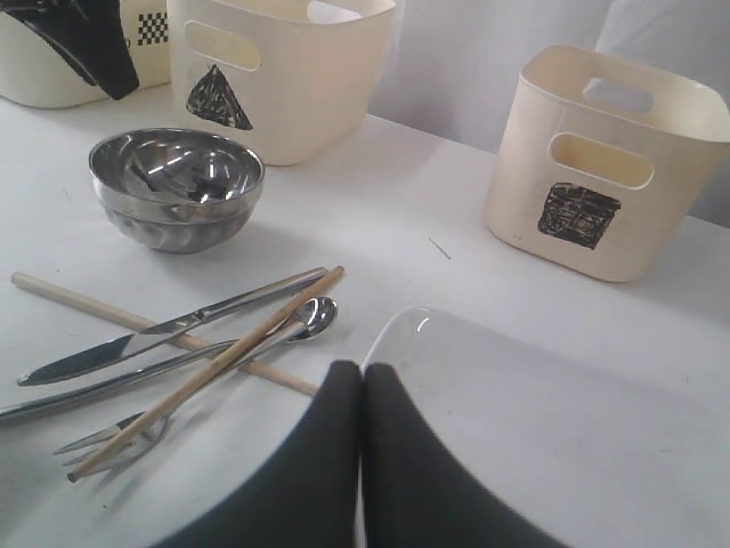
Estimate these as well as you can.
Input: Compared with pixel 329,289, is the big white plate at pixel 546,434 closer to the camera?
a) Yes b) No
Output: a
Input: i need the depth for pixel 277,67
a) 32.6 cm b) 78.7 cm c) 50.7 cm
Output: c
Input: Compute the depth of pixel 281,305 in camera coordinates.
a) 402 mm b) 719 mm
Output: a
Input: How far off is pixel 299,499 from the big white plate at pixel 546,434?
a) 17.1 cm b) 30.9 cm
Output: b
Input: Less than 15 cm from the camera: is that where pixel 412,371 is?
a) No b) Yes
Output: a
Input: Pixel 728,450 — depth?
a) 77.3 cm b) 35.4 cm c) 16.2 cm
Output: b
